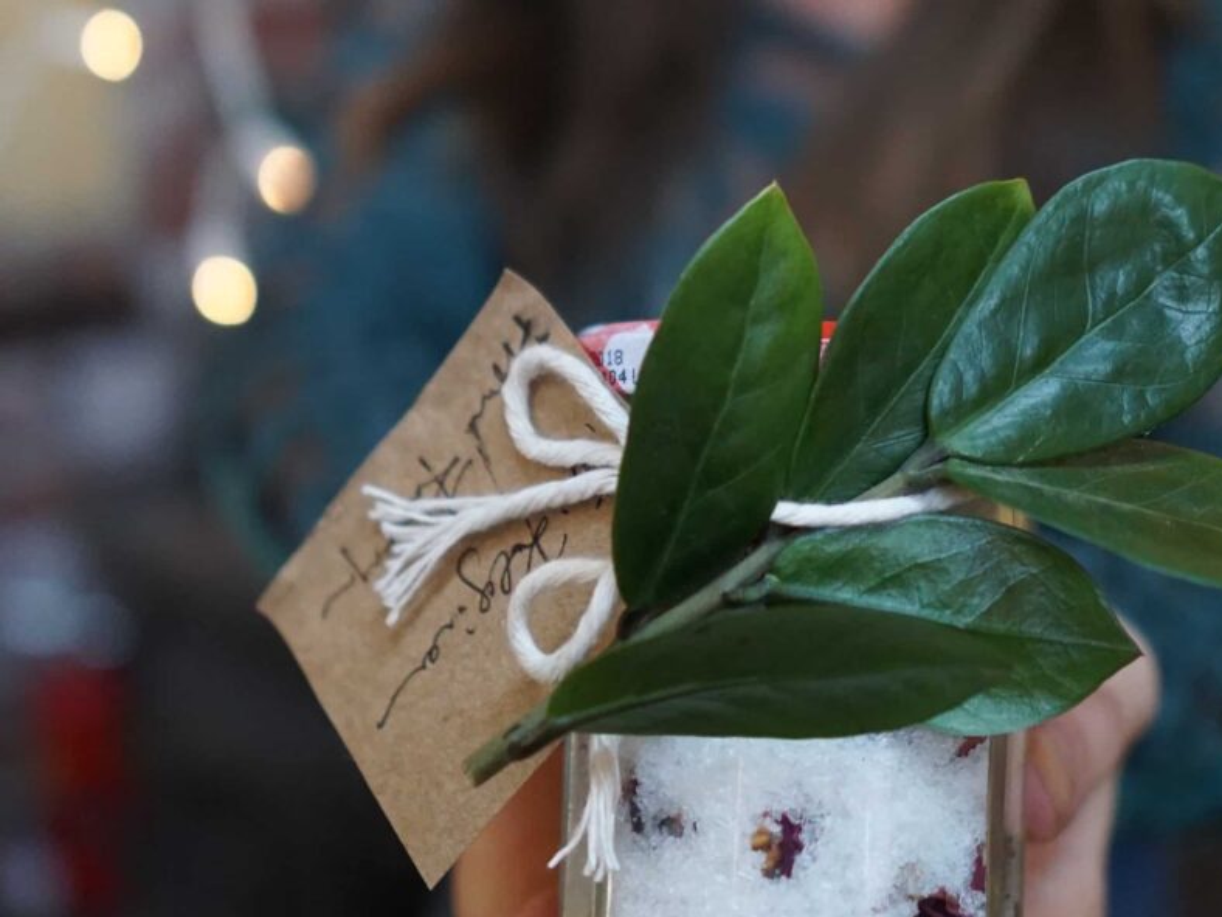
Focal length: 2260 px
**Question:** What's the camera depth reading for the kraft paper tag?
**Answer:** 32.8 centimeters

